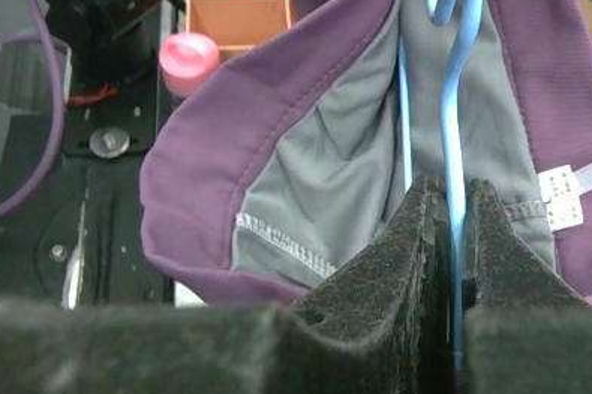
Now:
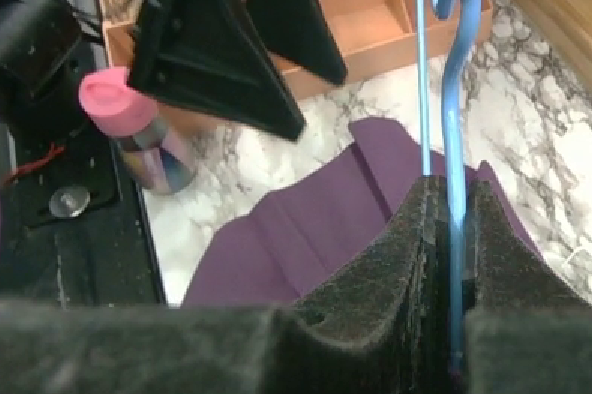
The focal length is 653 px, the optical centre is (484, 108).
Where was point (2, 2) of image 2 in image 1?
out of view
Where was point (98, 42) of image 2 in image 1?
[179, 7]
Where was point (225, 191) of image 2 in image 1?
hidden
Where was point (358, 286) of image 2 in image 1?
on the gripper
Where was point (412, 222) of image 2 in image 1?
on the gripper
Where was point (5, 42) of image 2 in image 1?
out of view
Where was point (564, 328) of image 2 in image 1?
on the gripper
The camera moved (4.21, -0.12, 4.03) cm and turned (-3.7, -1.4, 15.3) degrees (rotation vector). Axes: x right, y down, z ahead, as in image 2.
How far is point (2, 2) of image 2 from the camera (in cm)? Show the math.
In image 1: out of view, so can't triangulate
Estimated depth ≈ 45.8 cm
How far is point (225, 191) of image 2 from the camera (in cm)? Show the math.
In image 1: hidden, so can't triangulate
Estimated depth ≈ 54.3 cm
